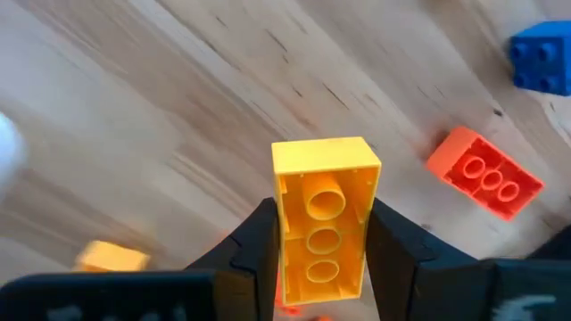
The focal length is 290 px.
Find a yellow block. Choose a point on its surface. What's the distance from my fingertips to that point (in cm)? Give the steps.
Where the fingertips would meet: at (317, 210), depth ~ 10.9 cm
Yellow block: at (323, 218), depth ~ 9.4 cm
Ahead = object depth - fingertip depth = 9.4 - 10.9 = -1.5 cm
Right of the fingertips ~ 0.1 cm
Down from the fingertips ~ 0.0 cm
Distance = sqrt(ahead**2 + right**2 + down**2) = sqrt((-1.5)**2 + 0.1**2 + 0.0**2) = 1.5 cm
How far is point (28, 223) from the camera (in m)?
0.180
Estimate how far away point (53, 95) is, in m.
0.155
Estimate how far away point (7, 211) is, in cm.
17.6
